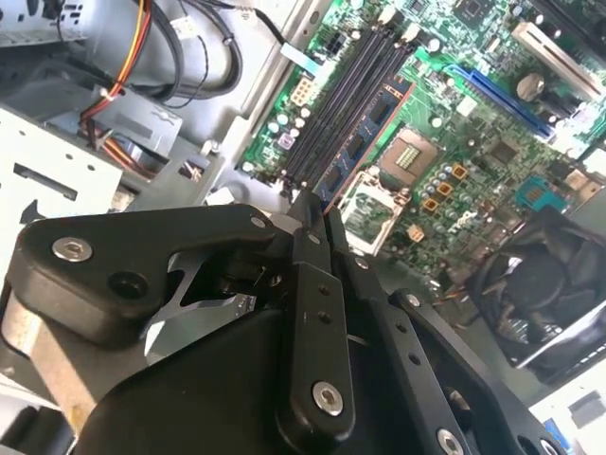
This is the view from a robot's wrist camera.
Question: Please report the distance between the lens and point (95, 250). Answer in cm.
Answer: about 7.2 cm

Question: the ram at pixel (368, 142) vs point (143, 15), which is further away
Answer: point (143, 15)

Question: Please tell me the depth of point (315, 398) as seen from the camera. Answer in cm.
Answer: about 6.1 cm

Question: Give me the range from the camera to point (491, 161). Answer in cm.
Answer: about 32.2 cm

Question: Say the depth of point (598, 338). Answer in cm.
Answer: about 22.6 cm

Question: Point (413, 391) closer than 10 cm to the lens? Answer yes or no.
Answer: yes

